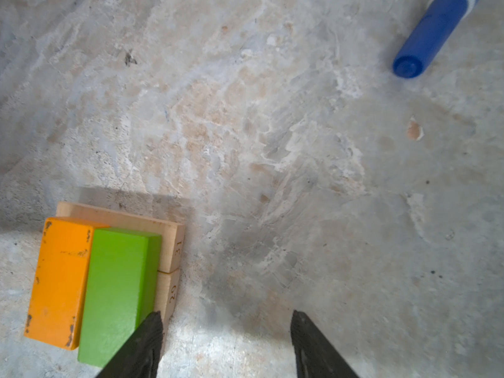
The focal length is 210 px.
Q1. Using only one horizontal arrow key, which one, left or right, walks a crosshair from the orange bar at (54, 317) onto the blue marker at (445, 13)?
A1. right

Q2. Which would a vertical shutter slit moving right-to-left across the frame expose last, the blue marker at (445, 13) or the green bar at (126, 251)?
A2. the green bar

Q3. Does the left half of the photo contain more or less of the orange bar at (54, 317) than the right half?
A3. more

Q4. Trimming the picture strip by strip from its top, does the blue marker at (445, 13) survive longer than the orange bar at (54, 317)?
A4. no

